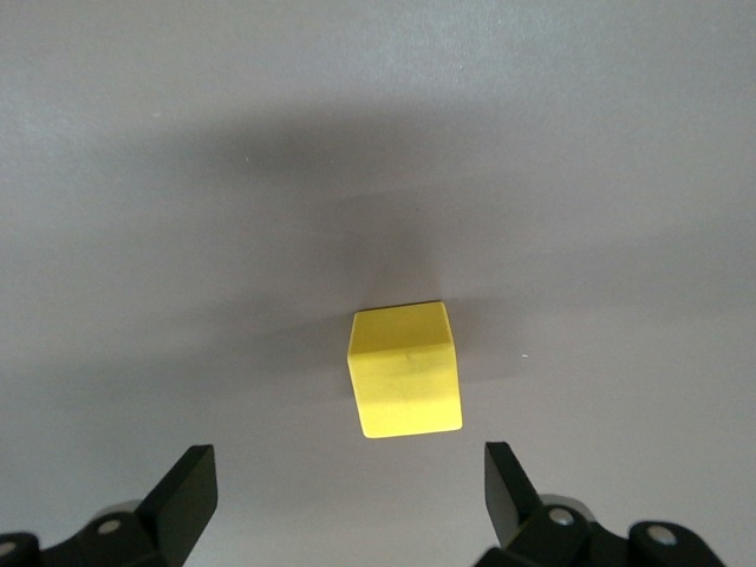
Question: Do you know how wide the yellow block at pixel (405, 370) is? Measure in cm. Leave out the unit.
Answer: 5

